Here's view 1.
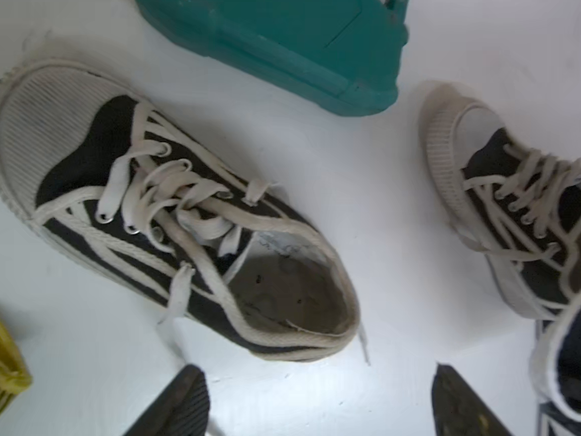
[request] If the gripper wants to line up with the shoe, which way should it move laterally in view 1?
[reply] Left.
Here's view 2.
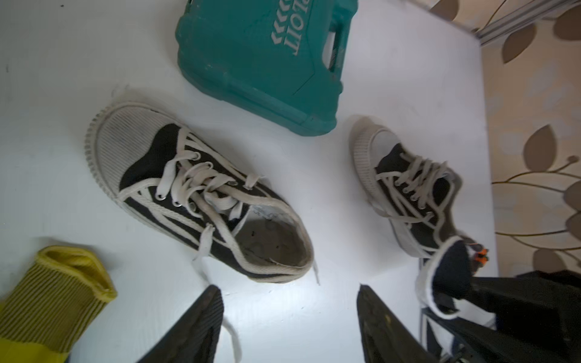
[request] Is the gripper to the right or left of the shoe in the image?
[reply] Right.
